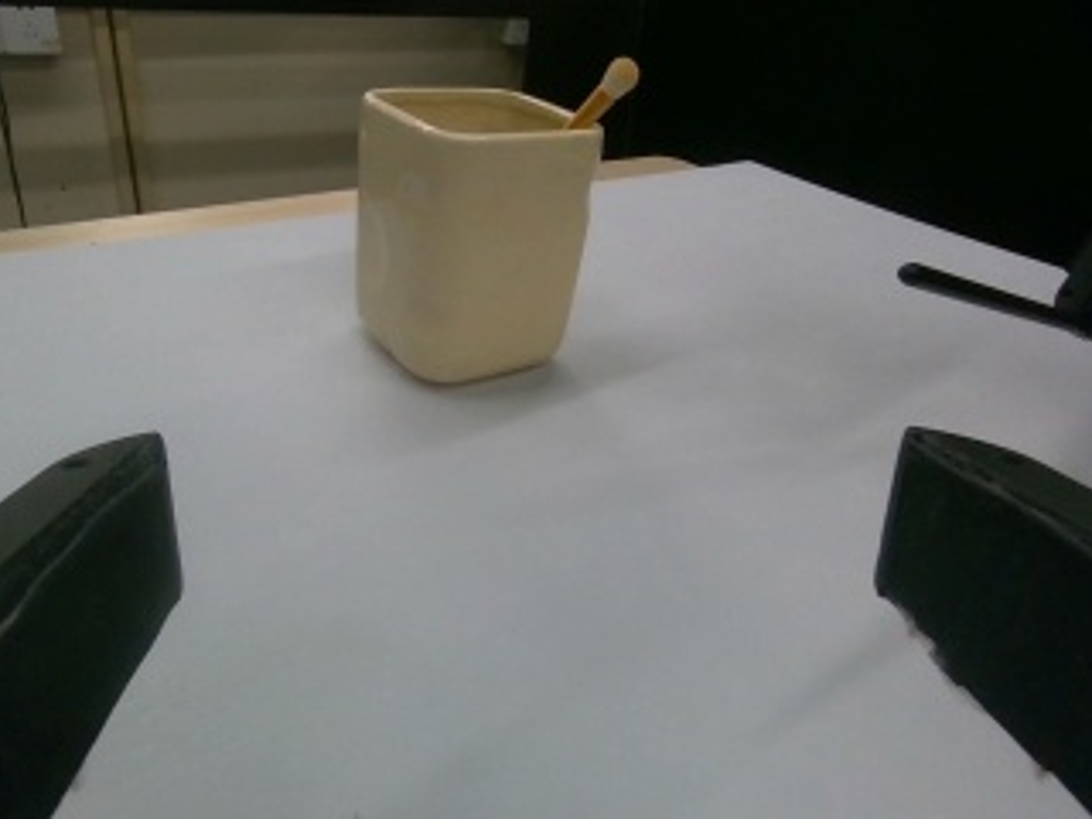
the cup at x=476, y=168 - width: 97 mm
